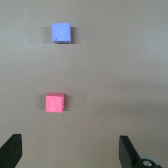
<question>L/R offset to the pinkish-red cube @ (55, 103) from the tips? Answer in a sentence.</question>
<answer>The left/right gap between the gripper fingers and the pinkish-red cube @ (55, 103) measures 8 centimeters left.</answer>
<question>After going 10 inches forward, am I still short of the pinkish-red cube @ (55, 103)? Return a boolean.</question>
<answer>True</answer>
